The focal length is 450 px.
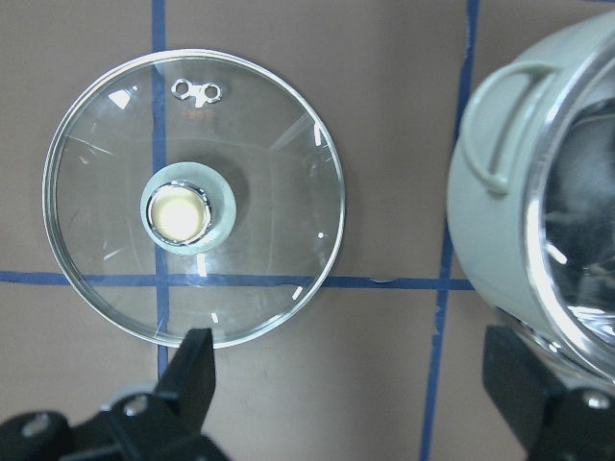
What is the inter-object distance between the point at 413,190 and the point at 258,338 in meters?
0.181

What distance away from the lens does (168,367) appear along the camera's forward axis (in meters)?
0.118

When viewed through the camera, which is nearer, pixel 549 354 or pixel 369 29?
pixel 549 354

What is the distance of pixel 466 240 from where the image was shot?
315 millimetres

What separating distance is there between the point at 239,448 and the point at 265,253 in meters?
0.182

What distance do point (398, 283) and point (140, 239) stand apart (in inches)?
8.53

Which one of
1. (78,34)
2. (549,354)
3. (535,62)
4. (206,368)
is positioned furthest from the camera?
(78,34)

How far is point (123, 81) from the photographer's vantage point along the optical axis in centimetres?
34.2

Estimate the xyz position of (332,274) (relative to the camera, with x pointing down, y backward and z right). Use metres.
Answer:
(0.038, -0.379, 0.014)

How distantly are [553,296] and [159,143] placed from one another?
292mm

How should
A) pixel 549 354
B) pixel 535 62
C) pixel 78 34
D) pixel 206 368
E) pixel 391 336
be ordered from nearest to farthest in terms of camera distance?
pixel 206 368
pixel 535 62
pixel 549 354
pixel 78 34
pixel 391 336

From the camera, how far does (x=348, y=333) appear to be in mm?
390

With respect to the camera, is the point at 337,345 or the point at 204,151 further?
the point at 337,345

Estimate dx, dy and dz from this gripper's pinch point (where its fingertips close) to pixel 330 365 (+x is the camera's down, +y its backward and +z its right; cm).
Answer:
(8.1, -23.5, 0.2)

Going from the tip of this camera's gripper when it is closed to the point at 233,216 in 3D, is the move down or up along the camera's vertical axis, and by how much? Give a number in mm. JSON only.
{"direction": "up", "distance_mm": 48}

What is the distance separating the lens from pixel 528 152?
23.6 cm

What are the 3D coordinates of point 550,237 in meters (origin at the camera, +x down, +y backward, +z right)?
(0.007, -0.339, 0.177)

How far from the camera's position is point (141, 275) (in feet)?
1.214

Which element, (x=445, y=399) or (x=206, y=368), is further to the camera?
(x=445, y=399)

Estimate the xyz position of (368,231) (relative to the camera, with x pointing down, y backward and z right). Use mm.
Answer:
(3, -374, 44)

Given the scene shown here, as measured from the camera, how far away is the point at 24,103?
13.44 inches

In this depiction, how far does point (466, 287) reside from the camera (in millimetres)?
387

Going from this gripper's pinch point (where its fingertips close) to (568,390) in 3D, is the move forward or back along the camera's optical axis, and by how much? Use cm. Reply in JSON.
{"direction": "back", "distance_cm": 5.1}

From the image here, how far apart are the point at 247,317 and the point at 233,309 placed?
0.043 ft

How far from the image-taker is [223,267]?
37.3cm

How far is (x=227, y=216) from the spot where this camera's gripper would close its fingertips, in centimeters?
19.1

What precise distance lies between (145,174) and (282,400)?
0.741 feet
